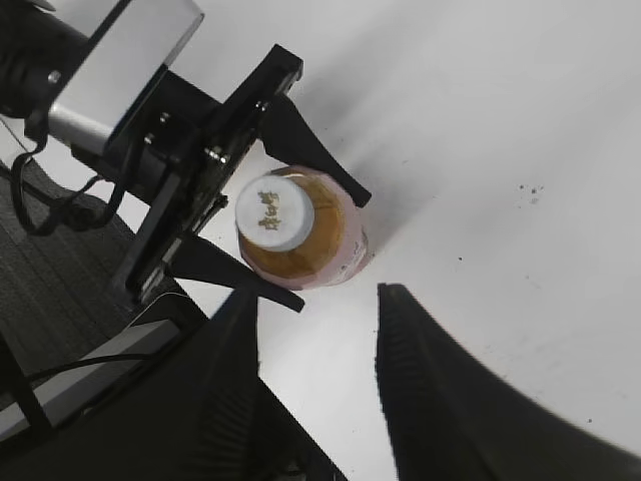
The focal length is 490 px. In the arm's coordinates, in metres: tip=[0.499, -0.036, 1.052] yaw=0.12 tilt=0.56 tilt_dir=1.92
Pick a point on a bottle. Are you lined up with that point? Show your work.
Bottle: pixel (301, 235)
Spot straight below the gripper: (360, 293)
Offset right in the image ≈ -0.017 m
Offset up in the image ≈ 0.029 m
Image right, in the arm's axes = (cos(yaw), sin(yaw)) = (cos(0.12), sin(0.12)) = (0.993, 0.120)
Image up, in the arm's axes = (-sin(yaw), cos(yaw)) = (-0.120, 0.993)
Move = offset right * image right + offset up * image up = -0.017 * (0.993, 0.120) + 0.029 * (-0.120, 0.993) = (-0.020, 0.027) m
New position = tip + move = (0.499, -0.036) + (-0.020, 0.027) = (0.479, -0.009) m
Distance to move = sqrt((-0.020)^2 + 0.027^2) = 0.034 m
Lined up (within 0.02 m)? 0.034 >= 0.02, so no
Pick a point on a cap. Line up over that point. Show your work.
Cap: pixel (274, 209)
Spot straight below the gripper: (360, 293)
Offset right in the image ≈ -0.025 m
Offset up in the image ≈ 0.039 m
Image right, in the arm's axes = (cos(yaw), sin(yaw)) = (cos(0.12), sin(0.12)) = (0.993, 0.120)
Image up, in the arm's axes = (-sin(yaw), cos(yaw)) = (-0.120, 0.993)
Move = offset right * image right + offset up * image up = -0.025 * (0.993, 0.120) + 0.039 * (-0.120, 0.993) = (-0.030, 0.036) m
New position = tip + move = (0.499, -0.036) + (-0.030, 0.036) = (0.469, 0.000) m
Distance to move = sqrt((-0.030)^2 + 0.036^2) = 0.047 m
Already lined up (within 0.02 m)? 0.047 >= 0.02, so no
